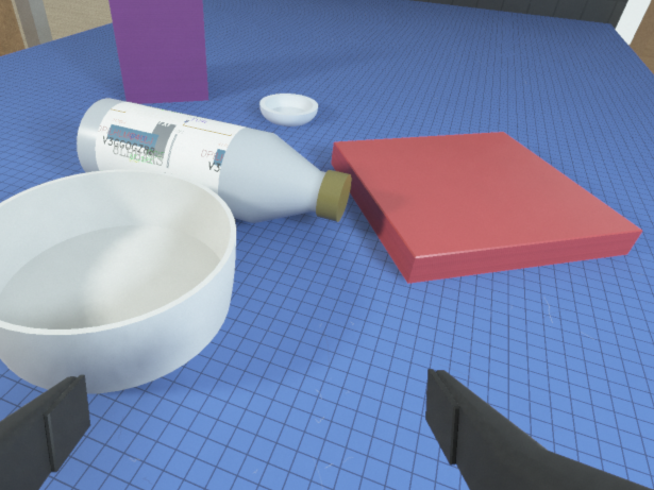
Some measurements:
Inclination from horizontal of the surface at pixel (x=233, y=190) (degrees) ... 80°
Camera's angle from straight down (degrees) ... 53°
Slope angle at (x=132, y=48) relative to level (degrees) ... 90°
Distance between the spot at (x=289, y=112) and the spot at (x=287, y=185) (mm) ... 207 millimeters
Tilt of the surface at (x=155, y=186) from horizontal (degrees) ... 87°
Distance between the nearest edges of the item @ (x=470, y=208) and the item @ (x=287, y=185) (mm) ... 18 millimeters
